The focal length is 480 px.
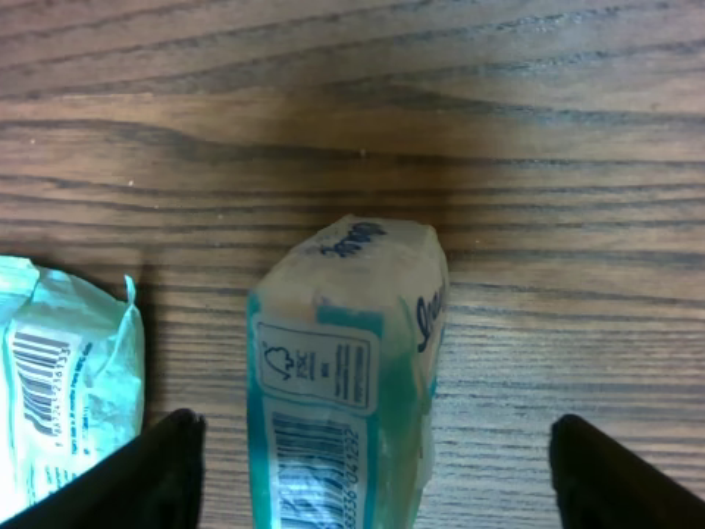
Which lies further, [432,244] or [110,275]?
[110,275]

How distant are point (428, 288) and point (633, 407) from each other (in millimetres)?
74

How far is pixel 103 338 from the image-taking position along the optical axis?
11.5 cm

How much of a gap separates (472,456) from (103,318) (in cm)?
10.1

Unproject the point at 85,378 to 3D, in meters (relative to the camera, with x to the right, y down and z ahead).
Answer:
(-0.061, 0.026, 0.113)

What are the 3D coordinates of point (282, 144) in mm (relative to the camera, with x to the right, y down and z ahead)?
(-16, -28, 111)

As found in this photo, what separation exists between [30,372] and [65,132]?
0.06 m

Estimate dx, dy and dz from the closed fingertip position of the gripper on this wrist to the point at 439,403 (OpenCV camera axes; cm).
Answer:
(1.6, 0.2, 3.0)

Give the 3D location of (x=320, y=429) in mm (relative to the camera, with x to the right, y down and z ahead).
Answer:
(-4, 24, 70)

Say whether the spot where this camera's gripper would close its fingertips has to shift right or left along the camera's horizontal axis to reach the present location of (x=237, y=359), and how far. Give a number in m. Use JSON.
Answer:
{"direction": "left", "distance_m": 0.038}

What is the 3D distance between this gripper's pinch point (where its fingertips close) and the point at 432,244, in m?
0.04

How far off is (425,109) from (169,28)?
2.33 inches

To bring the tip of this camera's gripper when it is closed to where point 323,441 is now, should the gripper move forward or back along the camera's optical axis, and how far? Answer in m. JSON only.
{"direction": "back", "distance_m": 0.024}

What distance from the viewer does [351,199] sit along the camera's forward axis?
0.11 metres

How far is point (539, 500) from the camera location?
12.8 cm

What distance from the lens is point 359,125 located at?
0.11 metres

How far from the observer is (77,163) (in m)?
0.12

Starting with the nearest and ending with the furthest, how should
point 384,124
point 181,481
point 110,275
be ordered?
point 181,481, point 384,124, point 110,275

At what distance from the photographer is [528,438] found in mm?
123

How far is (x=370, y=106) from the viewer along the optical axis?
10.5cm

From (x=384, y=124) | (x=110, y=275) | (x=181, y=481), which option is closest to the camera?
(x=181, y=481)

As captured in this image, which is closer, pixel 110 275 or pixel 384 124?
pixel 384 124

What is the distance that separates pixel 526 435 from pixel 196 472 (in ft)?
0.27

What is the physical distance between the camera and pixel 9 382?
0.387 feet

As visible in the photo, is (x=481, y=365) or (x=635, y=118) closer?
(x=635, y=118)

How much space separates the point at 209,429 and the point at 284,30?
0.352ft

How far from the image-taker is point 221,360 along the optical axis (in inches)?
5.18
